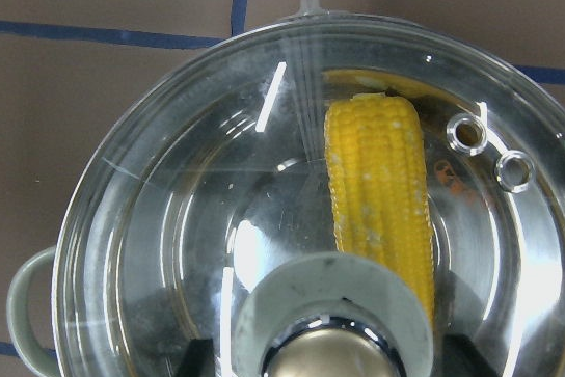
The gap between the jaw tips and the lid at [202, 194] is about 14.3 cm.
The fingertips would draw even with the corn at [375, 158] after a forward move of 7.8 cm.
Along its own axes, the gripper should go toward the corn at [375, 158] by 2.8 cm right and 6.1 cm up.
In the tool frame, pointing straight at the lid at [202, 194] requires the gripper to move up.
